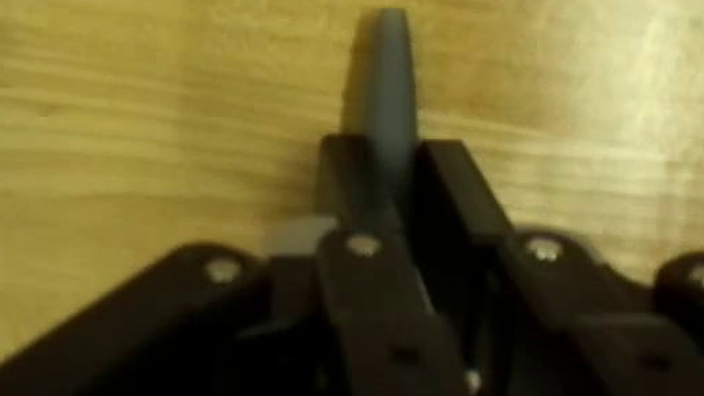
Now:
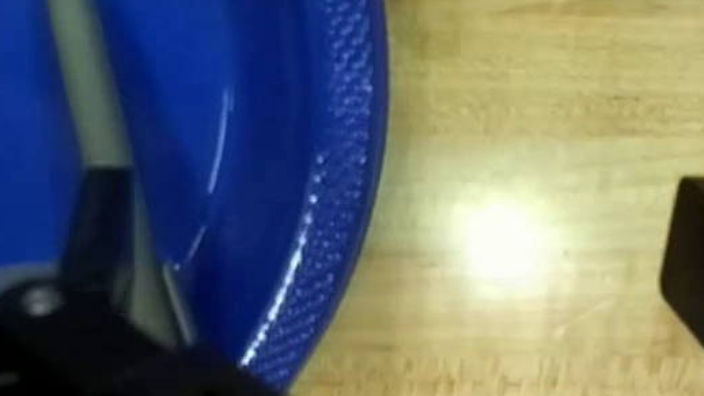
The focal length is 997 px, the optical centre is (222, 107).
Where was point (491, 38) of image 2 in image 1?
[56, 228]
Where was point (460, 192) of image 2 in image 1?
out of view
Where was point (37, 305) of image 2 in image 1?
on the gripper
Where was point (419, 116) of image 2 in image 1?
out of view
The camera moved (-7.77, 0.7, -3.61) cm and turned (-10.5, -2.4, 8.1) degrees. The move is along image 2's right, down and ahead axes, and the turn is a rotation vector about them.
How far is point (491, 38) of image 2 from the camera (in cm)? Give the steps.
Same point in image 1: (56, 228)
Lens distortion: small
Corrected for the turn = (56, 228) rotated by (10.5, 2.4, -8.1) degrees = (105, 64)
Parallax in x = 105 − 491 = -386 px
Pixels from centre = 105 − 222 = -117 px
Depth = (focal length × move right − pixels from centre × move ahead) ÷ parallax = (997 × (-7.77) − (-117) × (-3.61)) ÷ (-386) = (-7746.69 − 422.37) ÷ (-386) = -8169.06 ÷ (-386) = 21.2 cm
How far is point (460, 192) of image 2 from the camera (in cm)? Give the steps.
Same point in image 1: out of view, so can't triangulate
Estimated depth ≈ 22.0 cm
